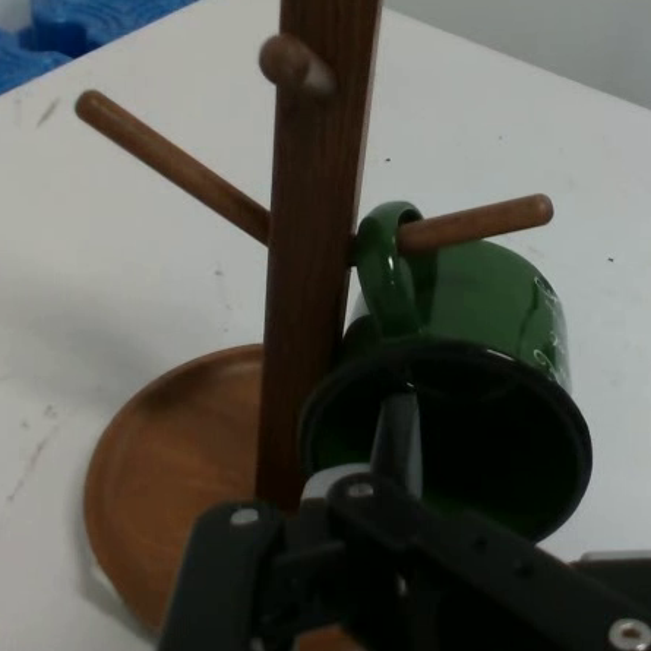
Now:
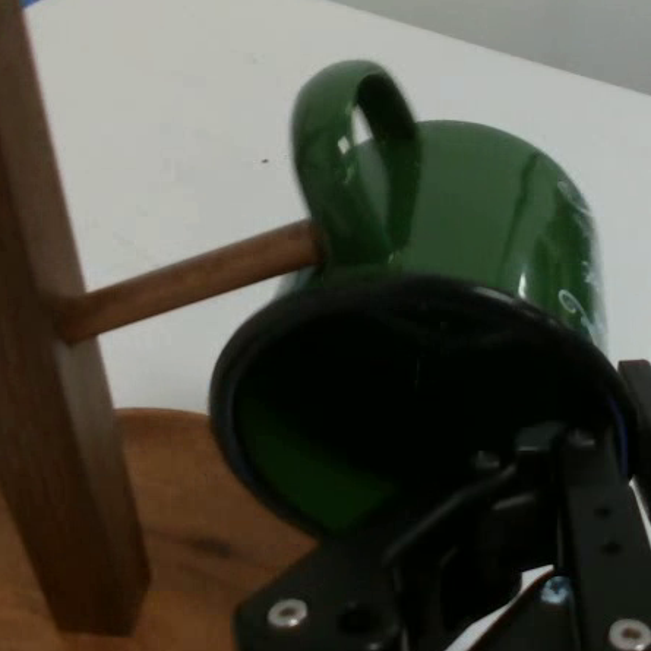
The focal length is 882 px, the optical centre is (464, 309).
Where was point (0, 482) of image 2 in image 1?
[262, 368]
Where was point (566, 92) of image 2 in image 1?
[644, 124]
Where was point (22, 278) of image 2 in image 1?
[334, 214]
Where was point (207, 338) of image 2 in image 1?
hidden
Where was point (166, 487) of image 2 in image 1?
hidden
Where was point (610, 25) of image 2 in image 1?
out of view
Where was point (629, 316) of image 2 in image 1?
out of view
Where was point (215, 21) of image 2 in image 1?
hidden
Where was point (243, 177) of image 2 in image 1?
[371, 172]
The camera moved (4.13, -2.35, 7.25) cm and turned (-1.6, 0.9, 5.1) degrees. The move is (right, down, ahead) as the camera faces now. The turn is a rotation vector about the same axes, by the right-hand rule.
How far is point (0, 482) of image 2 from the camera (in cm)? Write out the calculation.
Same point in image 1: (262, 368)
Lens distortion: small
Without the rotation = (262, 368) rotated by (1.6, -0.9, -5.1) degrees = (253, 362)
Disparity in x = 253 - 0 = 253 px
Pixels from centre = 253 - 464 = -211 px
Depth = (focal length · move right - pixels from centre · move ahead) / disparity = (882 · 4.13 - (-211) · 7.25) / 253 = (3642.66 - (-1529.75)) / 253 = 5172.41 / 253 = 20.4 cm
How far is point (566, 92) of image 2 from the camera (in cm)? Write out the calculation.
Same point in image 1: (644, 124)
Lens distortion: small
Without the rotation = (644, 124) rotated by (1.6, -0.9, -5.1) degrees = (612, 84)
Disparity in x = 612 - 566 = 46 px
Pixels from centre = 612 - 464 = 148 px
Depth = (focal length · move right - pixels from centre · move ahead) / disparity = (882 · 4.13 - 148 · 7.25) / 46 = (3642.66 - 1073) / 46 = 2569.66 / 46 = 55.9 cm
